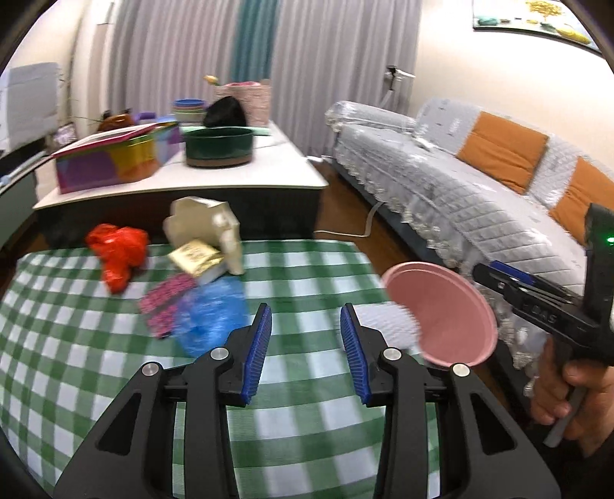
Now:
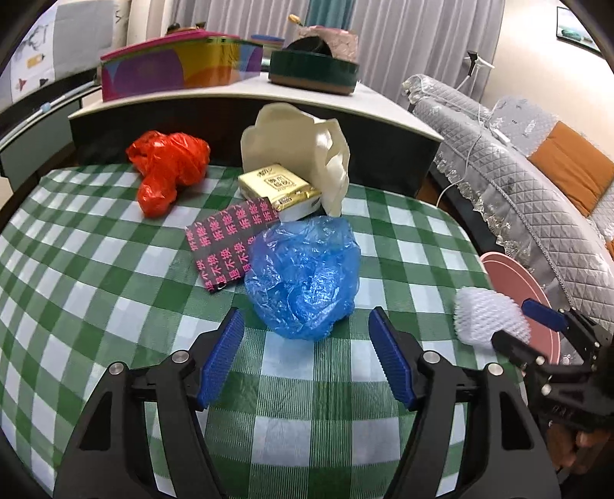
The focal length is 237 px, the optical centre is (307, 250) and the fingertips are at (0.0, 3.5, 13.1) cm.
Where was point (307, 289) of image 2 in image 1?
[212, 330]
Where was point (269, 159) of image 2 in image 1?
[190, 235]
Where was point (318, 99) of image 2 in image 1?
[219, 178]
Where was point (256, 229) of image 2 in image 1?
[182, 294]
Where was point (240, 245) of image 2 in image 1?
[174, 306]
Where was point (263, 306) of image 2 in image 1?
[188, 344]
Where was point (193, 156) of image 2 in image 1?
[135, 245]
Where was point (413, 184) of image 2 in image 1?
[310, 227]
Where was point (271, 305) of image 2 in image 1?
[192, 343]
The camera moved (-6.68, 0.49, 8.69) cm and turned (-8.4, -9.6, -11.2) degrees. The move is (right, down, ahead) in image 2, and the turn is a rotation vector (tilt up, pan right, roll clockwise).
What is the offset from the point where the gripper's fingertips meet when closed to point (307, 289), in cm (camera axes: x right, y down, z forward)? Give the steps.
In image 1: (212, 330)
Lens distortion: too large to triangulate
Depth ≈ 13.4 cm
Right of the camera = (x - centre x) * depth / focal length = (307 - 307) * 13.4 / 237 = 0.0 cm
Down from the camera = (y - centre y) * depth / focal length = (289 - 250) * 13.4 / 237 = 2.2 cm
Offset = (right, down, depth) - fingertips = (0.0, 2.2, 13.4) - (0.0, 3.5, 13.1) = (0.0, -1.3, 0.3) cm
Would the fingertips close on that exact spot? maybe
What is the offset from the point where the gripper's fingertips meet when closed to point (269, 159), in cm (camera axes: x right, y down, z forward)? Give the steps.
In image 1: (190, 235)
Lens distortion: too large to triangulate
Depth ≈ 24.6 cm
Right of the camera ≈ -4.2 cm
Down from the camera ≈ -10.1 cm
Offset = (right, down, depth) - fingertips = (-4.2, -10.1, 24.6) - (0.0, 3.5, 13.1) = (-4.2, -13.6, 11.5) cm
Would the fingertips close on that exact spot? no
